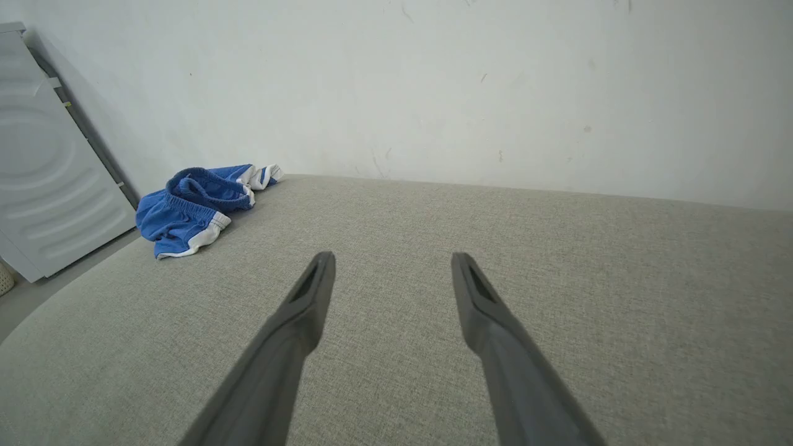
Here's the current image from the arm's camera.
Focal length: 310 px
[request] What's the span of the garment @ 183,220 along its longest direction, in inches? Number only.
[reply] 7.4
